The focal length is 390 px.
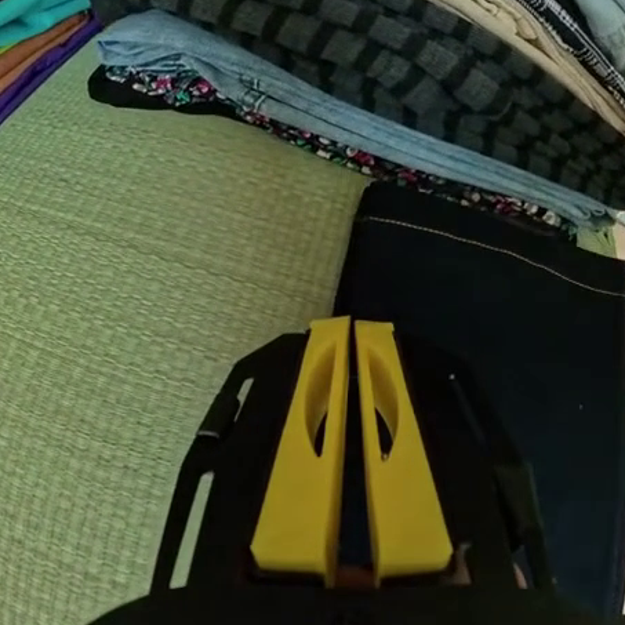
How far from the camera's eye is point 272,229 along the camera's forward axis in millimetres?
321

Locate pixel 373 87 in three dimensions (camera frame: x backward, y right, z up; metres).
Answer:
(-0.269, 0.043, 0.173)

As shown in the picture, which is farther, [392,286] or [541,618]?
[392,286]

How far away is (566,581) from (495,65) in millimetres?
414

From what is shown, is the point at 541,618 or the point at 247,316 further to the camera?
the point at 247,316

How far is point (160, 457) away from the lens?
23.6cm

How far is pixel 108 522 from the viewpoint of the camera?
0.211m

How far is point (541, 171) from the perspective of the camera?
0.983 ft

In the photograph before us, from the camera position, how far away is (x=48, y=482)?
8.35 inches

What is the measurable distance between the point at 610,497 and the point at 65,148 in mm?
609

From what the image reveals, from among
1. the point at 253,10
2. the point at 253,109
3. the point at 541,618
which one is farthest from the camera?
the point at 253,109

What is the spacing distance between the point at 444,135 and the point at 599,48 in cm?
16.2

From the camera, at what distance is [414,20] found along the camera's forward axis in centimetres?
22.4

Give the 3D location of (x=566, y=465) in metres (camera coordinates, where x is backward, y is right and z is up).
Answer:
(-0.269, 0.215, -0.129)

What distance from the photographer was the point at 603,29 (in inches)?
8.22

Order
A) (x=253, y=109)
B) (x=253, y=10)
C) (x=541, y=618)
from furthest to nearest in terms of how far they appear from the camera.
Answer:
(x=253, y=109), (x=253, y=10), (x=541, y=618)

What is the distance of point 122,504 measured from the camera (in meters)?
0.218

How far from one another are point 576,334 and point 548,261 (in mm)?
80

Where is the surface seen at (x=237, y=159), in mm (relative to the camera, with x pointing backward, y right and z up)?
(-346, -71, 142)

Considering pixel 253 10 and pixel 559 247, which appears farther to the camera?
pixel 559 247

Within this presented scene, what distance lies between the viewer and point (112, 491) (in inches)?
8.67

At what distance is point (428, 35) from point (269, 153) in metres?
0.180

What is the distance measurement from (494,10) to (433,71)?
0.077m
